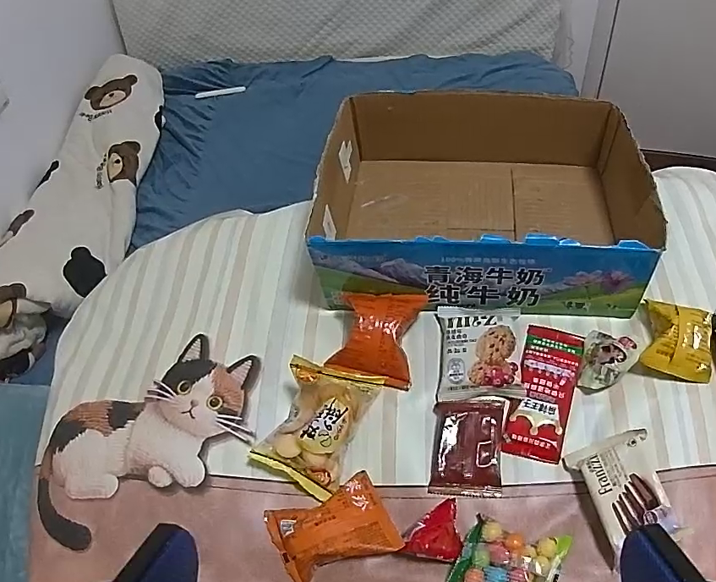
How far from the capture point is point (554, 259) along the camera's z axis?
1.441 feet

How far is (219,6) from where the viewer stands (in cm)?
153.5

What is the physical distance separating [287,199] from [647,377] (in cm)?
91.8

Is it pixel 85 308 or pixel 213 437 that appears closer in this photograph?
pixel 213 437

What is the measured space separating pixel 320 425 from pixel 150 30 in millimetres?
1682

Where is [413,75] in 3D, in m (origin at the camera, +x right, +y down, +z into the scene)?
(0.161, -0.682, 1.533)

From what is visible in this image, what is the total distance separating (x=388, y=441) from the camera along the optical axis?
444 millimetres

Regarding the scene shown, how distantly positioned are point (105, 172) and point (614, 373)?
4.092 feet

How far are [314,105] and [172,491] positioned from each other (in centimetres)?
124.9

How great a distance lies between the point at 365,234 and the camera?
23.78 inches

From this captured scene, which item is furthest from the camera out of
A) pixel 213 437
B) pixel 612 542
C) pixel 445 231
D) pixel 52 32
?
pixel 52 32

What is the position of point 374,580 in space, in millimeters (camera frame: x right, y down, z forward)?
(11, 246, 396)

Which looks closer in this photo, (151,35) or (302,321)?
(302,321)

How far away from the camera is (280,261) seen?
581 millimetres

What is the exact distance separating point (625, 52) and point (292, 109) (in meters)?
1.28

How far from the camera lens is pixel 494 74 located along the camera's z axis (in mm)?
1512

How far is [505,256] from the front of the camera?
44.8 centimetres

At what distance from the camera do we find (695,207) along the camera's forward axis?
0.60m

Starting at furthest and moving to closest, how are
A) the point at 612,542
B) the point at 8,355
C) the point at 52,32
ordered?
1. the point at 52,32
2. the point at 8,355
3. the point at 612,542

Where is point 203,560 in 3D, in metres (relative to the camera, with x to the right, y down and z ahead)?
(-0.150, 0.243, 0.422)

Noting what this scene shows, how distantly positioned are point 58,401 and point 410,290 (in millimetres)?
417

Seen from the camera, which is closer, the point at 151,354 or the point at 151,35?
the point at 151,354

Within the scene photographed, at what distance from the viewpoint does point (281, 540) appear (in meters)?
0.42
